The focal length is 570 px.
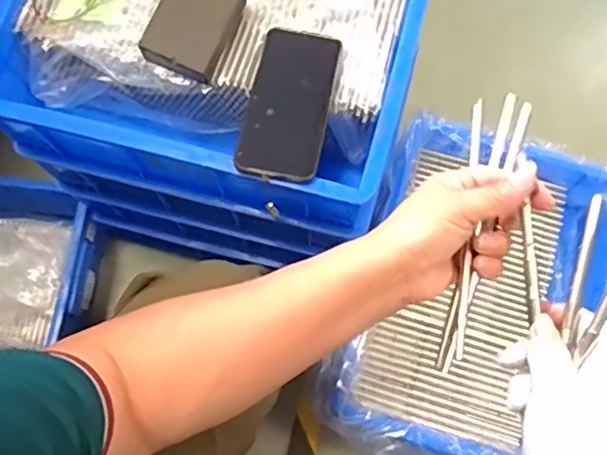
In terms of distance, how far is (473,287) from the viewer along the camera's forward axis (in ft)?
1.348

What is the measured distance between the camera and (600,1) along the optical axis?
43.53 inches

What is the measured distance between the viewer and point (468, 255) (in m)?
0.403

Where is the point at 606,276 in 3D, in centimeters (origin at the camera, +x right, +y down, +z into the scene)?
(38.3, 6.2, 69.6)

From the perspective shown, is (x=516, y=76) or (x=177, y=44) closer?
(x=177, y=44)

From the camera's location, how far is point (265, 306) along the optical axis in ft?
1.227

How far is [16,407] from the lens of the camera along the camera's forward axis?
28.1 cm

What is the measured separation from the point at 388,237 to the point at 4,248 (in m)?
0.647

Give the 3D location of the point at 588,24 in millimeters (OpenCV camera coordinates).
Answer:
(550, -388, 1094)

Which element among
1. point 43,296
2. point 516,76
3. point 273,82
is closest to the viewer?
point 273,82

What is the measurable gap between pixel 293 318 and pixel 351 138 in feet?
0.889

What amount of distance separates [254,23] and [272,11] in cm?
2.2

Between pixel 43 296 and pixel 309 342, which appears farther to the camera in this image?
pixel 43 296

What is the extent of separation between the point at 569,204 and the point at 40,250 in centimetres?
75.0

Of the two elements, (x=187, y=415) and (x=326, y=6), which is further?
(x=326, y=6)

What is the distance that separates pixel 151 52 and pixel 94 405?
36.7cm

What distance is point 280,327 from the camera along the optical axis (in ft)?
1.219

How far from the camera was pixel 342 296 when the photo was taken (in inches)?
14.76

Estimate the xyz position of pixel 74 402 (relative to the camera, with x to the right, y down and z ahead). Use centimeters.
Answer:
(-12.3, 9.5, 30.9)

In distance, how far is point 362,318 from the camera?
0.386m

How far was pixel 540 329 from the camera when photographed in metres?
0.376

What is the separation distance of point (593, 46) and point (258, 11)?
2.542 feet

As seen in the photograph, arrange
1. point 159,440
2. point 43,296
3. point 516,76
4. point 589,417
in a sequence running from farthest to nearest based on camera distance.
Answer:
point 516,76 → point 43,296 → point 159,440 → point 589,417
